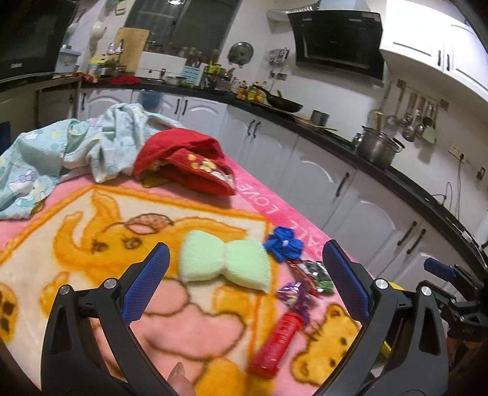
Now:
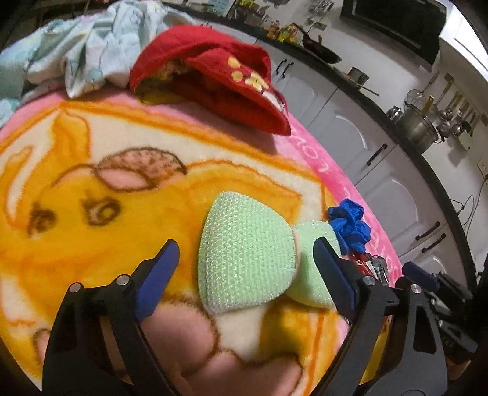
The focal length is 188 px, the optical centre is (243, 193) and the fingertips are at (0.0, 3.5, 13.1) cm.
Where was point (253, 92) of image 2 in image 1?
[205, 173]
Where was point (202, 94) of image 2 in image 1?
[179, 177]
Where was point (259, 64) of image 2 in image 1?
[212, 149]
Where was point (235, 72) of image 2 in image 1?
[193, 163]
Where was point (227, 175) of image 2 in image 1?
[196, 224]
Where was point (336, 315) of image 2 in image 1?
[274, 297]
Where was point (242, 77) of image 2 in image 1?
[198, 165]
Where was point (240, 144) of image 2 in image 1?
[204, 206]
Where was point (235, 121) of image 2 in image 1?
[201, 191]
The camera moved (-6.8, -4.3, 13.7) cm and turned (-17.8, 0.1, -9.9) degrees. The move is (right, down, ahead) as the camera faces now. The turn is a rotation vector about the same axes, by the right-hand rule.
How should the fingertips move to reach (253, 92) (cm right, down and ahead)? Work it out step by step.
Same point in image 1: (205, 173)
Lens distortion: large, but it has little effect on this depth
Without the rotation = (205, 173) rotated by (17.8, -0.1, 9.9) degrees = (211, 103)
Shift in x = 211 - 253 = -42 px
Pixels from centre = 211 - 243 = -32 px
Depth = (focal length · move right - pixels from centre · move ahead) / shift = (188 · (-6.8) - (-32) · 13.7) / (-42) = (-1278.4 - (-438.4)) / (-42) = -840 / (-42) = 20.0 cm
Right of the camera ≈ 1.1 cm
Down from the camera ≈ -12.0 cm
From the fingertips = (right, down, depth) - fingertips = (1.1, -12.0, 20.0) - (0.0, 3.5, 13.1) = (1.1, -15.5, 6.9) cm
Between the fingers? no
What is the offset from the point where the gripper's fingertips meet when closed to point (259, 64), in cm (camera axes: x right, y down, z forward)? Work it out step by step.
Same point in image 1: (212, 149)
Lens distortion: too large to triangulate
Depth ≈ 23.2 cm
Right of the camera ≈ 2.4 cm
Down from the camera ≈ -19.3 cm
From the fingertips = (right, down, depth) - fingertips = (2.4, -19.3, 23.2) - (0.0, 3.5, 13.1) = (2.4, -22.8, 10.1) cm
Between the fingers? no
